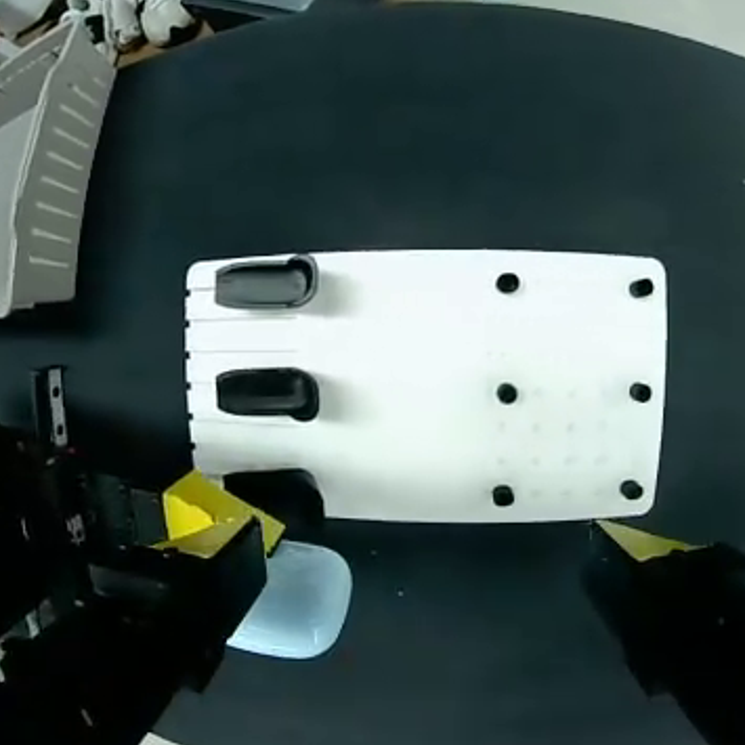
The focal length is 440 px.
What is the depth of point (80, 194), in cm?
26.1
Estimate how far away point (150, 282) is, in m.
0.266
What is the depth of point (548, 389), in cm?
24.4
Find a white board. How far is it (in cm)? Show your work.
Location: (408, 338)
Endpoints: (427, 252), (427, 519)
Apparent span = 519 − 252 = 267 px
Physical span ≈ 15.6 cm
Depth = focal length × physical span ÷ apparent span = 440 × 15.6 ÷ 267 = 25.7 cm
